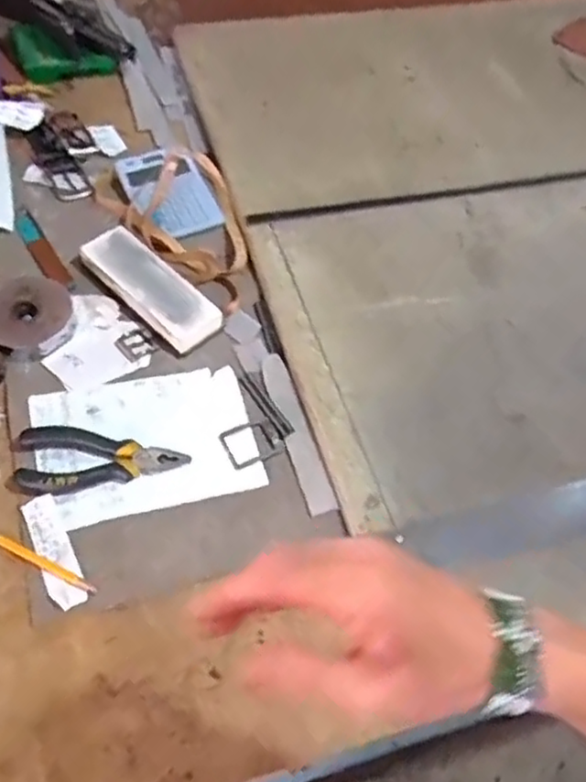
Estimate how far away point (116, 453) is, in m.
0.627
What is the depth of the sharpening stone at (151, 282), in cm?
75.7
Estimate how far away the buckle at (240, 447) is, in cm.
67.5
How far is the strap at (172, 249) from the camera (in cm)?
82.0
